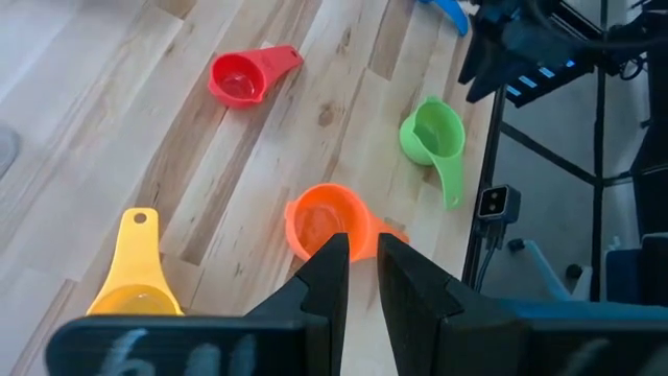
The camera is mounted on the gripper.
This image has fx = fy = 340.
Q1. if the hand moves 60 cm straight ahead, does it still fall short of the orange cup at (329, 221)
Yes or no?
A1. no

Q2. Along the gripper's pointing direction, would the yellow cup at (137, 274) lie beyond a 32 cm advance? Yes or no?
A2. no

Q3. how far sideways is the yellow cup at (137, 274) from the tool tip
A3. 18.0 cm to the left

Q4. Can you see if the orange cup at (329, 221) is left of the fingertips? Yes or no?
A4. yes

